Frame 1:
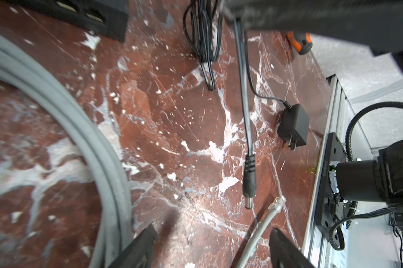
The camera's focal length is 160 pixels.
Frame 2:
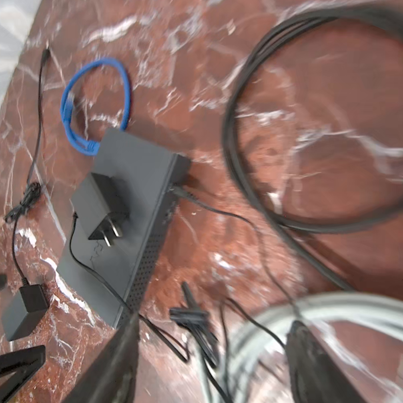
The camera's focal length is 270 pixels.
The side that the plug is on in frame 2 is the left.
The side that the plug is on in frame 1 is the right.
